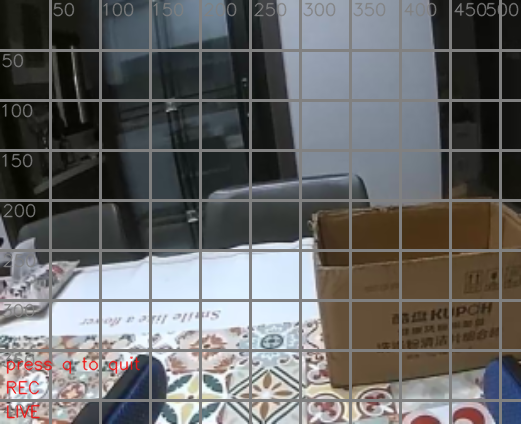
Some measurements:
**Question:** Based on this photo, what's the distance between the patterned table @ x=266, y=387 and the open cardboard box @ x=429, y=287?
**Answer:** 0.2 m

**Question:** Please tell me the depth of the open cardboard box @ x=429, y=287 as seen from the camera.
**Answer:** 0.3 m

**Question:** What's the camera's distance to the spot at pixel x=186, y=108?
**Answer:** 1.6 m

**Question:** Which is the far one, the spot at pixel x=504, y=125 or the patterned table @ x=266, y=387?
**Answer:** the spot at pixel x=504, y=125

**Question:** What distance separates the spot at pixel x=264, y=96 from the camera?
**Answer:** 1.5 m

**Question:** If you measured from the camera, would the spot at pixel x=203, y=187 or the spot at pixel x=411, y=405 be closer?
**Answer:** the spot at pixel x=411, y=405

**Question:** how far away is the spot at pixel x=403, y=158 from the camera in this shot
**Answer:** 1.5 m

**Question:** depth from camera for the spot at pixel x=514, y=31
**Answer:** 2.2 m

